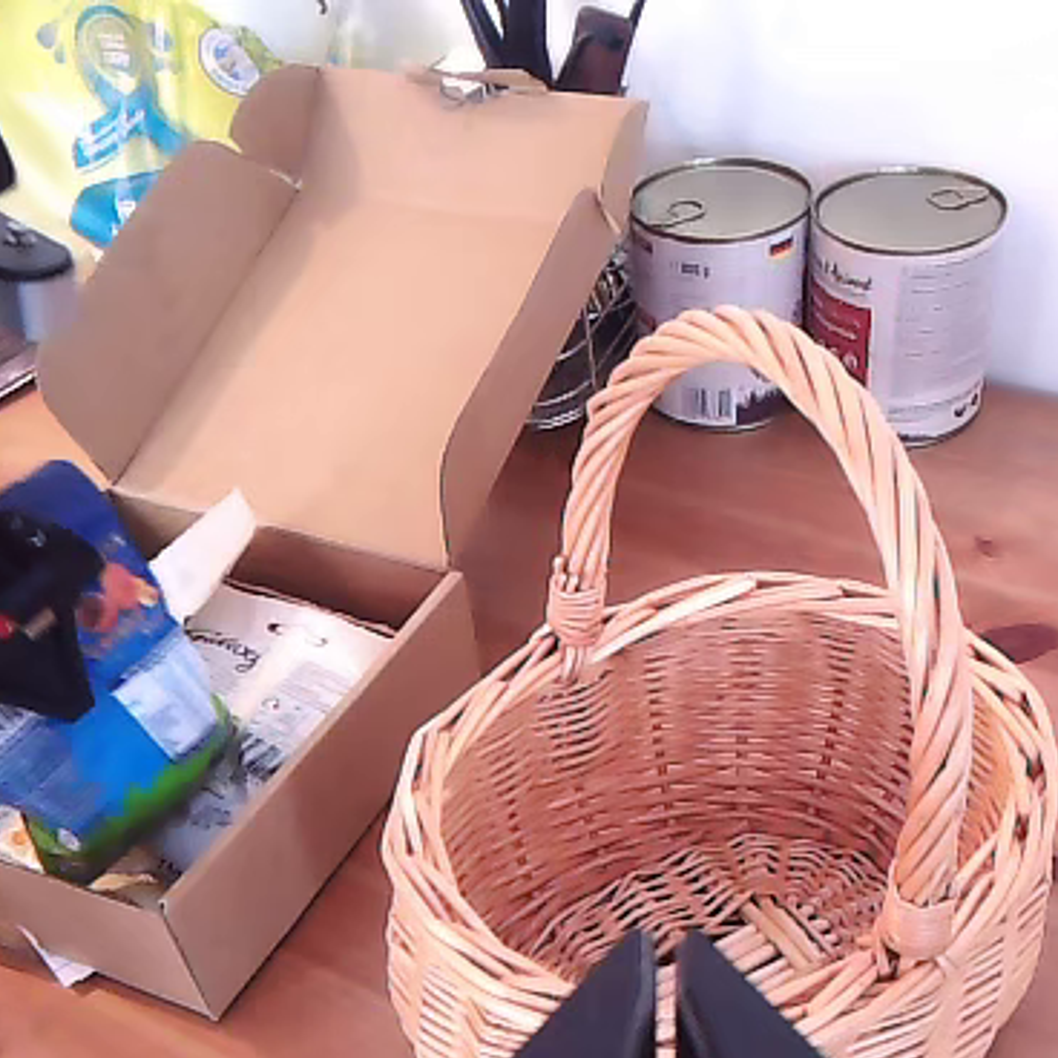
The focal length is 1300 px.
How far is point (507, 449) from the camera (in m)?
0.581
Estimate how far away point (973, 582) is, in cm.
64.8
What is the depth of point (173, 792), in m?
0.496
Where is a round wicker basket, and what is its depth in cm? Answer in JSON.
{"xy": [714, 835], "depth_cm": 52.3}
